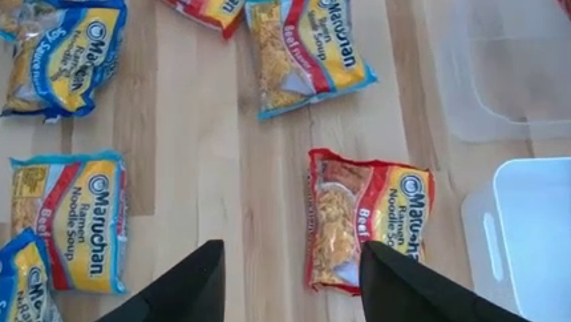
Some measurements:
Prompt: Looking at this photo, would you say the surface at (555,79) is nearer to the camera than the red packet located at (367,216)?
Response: no

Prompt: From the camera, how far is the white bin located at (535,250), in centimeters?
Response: 42.9 centimeters

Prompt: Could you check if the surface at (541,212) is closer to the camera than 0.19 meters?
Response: no

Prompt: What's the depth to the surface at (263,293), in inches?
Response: 15.9 inches

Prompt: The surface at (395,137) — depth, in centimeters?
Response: 46.4 centimeters

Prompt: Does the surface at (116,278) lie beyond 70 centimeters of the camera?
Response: no

